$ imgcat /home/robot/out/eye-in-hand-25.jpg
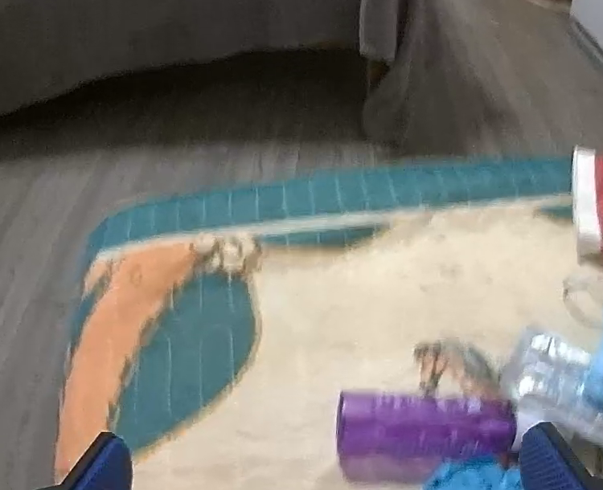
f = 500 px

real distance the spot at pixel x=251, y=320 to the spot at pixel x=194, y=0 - 60 centimeters
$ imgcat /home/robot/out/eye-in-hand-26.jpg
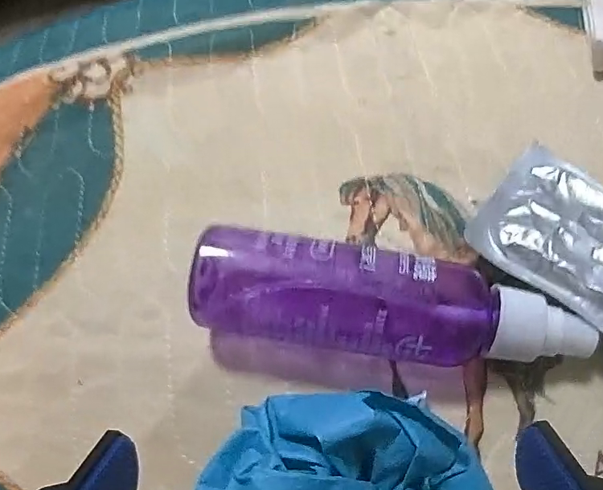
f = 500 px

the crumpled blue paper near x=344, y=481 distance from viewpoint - 10 centimeters
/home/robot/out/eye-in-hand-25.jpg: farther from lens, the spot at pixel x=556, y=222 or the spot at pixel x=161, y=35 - The spot at pixel x=161, y=35
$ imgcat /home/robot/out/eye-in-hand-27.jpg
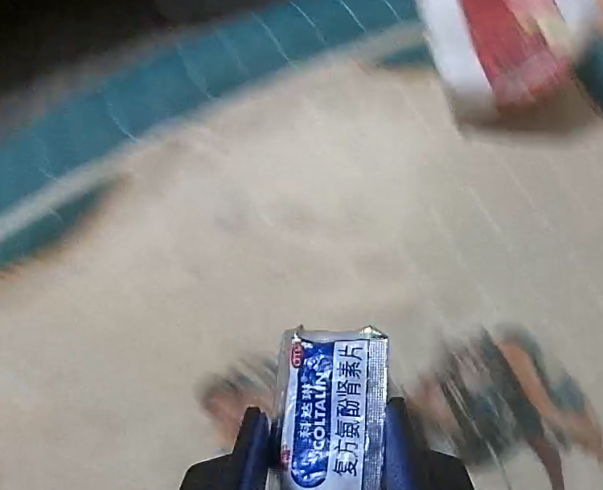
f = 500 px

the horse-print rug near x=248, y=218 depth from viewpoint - 18 centimeters
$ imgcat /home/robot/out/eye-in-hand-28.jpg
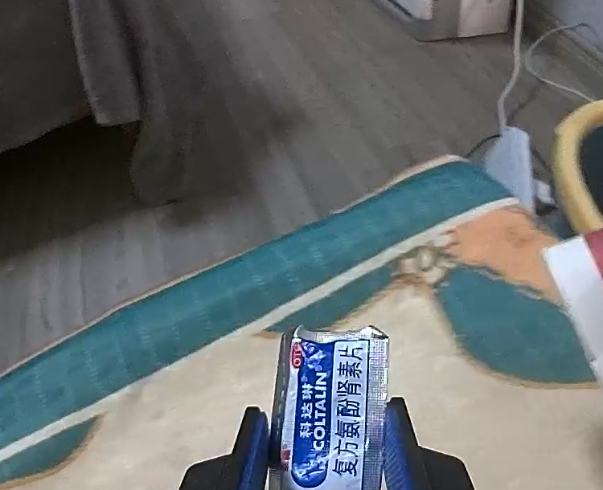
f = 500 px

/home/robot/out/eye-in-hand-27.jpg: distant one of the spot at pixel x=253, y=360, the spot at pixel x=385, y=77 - The spot at pixel x=385, y=77
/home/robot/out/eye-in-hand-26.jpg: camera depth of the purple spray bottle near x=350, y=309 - 13 centimeters
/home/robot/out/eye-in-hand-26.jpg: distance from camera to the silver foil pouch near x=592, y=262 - 14 centimeters
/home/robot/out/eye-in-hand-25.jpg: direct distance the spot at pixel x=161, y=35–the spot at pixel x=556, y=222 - 67 centimeters
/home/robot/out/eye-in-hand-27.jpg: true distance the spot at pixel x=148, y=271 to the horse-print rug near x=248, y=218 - 4 centimeters
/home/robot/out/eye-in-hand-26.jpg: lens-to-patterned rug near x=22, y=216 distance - 19 centimeters
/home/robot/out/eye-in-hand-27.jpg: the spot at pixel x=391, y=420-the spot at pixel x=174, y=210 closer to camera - The spot at pixel x=391, y=420
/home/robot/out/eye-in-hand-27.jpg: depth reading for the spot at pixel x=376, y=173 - 19 centimeters
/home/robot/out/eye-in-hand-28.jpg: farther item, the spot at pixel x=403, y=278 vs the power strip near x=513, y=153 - The power strip near x=513, y=153
